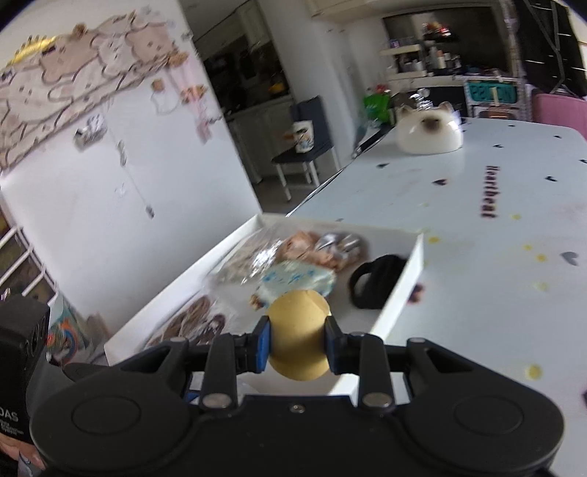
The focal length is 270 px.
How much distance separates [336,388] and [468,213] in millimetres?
330

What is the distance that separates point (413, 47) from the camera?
1378mm

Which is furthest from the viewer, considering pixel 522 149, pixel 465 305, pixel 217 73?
pixel 217 73

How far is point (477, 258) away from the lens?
0.279m

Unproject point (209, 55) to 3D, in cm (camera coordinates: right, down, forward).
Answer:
(-98.7, -218.6, 229.8)

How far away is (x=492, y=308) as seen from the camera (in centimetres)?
22.0

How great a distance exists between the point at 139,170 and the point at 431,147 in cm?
112.1

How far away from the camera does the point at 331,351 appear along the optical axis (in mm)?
107

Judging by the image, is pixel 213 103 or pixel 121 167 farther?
pixel 213 103

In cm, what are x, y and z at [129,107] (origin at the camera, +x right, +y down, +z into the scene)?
(-74.3, -64.6, 89.6)

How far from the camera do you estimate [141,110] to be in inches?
37.22

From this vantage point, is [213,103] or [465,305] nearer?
[465,305]

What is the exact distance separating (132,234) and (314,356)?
3.912 feet

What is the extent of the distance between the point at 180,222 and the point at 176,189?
16.2cm

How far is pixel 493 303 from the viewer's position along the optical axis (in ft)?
0.732

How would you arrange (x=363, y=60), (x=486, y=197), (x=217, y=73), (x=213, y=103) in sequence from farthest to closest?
(x=217, y=73) > (x=363, y=60) > (x=213, y=103) > (x=486, y=197)

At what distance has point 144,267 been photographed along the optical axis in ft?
3.653

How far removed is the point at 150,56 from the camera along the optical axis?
0.850 m

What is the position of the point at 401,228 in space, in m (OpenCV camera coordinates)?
(0.149, -0.039, 0.377)

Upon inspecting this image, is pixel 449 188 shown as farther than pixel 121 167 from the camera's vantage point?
No

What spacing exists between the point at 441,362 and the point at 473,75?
196.8 centimetres

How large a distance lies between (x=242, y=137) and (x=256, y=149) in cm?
22.9

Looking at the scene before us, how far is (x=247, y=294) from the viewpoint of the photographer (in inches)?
13.75
